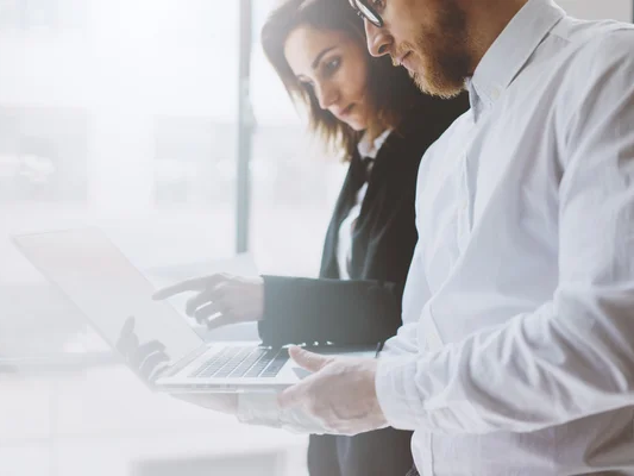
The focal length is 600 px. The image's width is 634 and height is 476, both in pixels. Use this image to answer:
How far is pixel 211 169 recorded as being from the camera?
202cm

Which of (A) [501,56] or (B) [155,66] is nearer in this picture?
(A) [501,56]

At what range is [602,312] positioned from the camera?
50cm

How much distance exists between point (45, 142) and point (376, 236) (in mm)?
1236

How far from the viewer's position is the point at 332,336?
129cm

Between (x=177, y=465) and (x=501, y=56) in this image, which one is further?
(x=177, y=465)

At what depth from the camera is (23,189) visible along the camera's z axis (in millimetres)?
1852

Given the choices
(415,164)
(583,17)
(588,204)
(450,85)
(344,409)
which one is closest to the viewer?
(588,204)

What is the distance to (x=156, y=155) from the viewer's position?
2.04 metres

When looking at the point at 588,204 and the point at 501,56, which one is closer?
the point at 588,204

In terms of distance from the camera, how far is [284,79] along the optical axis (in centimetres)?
145

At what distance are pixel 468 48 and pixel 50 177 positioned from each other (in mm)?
1535

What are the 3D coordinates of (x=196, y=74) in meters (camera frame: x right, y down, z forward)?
(-0.40, -0.55, 2.02)

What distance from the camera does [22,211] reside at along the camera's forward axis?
1831 millimetres

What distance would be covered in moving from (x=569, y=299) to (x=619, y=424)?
0.65 feet

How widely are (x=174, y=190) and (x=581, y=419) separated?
1.62m

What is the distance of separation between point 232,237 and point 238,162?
248 millimetres

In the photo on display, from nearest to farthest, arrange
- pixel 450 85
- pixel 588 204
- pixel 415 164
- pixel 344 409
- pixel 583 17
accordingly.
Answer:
pixel 588 204 < pixel 344 409 < pixel 450 85 < pixel 415 164 < pixel 583 17

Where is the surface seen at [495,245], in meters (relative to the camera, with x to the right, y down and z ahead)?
(0.19, 0.01, 0.65)

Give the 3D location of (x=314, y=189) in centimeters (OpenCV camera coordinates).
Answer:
(-1, -16, 201)

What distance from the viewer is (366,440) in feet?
3.98

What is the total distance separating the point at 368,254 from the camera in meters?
1.27

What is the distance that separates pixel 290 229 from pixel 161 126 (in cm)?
56
